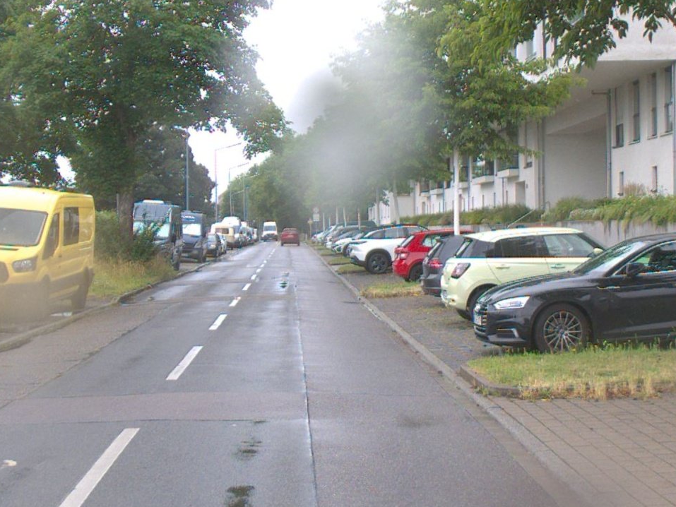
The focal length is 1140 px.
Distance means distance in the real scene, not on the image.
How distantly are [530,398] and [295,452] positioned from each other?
3268 mm

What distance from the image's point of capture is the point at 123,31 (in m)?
35.1

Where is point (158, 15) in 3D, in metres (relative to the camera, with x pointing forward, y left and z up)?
(40.83, 6.46, 8.16)

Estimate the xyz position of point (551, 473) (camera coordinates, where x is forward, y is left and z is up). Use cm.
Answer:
(762, -142, -139)

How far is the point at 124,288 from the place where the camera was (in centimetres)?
3169

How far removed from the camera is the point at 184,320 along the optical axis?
20.9 meters

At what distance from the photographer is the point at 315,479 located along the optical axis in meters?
7.19

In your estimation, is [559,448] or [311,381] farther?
[311,381]

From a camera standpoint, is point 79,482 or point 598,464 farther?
point 598,464

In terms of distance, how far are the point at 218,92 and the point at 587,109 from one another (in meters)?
18.4

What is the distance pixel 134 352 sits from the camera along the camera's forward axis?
1537 centimetres

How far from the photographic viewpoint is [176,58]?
123 ft

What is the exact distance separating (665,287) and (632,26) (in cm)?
381

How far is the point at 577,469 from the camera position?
25.2ft

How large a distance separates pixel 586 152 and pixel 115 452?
52245mm

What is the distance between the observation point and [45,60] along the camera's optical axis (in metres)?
34.0

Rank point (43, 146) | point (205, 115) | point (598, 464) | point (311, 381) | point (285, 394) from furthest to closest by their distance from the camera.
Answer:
point (43, 146) > point (205, 115) > point (311, 381) > point (285, 394) > point (598, 464)

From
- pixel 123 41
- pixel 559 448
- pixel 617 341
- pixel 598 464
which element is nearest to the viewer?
pixel 598 464

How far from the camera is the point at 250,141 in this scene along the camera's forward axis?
40.5 meters

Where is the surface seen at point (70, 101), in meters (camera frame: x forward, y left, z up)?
(36.75, 8.68, 4.70)

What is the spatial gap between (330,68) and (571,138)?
17713mm

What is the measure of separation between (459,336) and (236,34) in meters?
23.7

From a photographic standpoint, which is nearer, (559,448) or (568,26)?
(559,448)
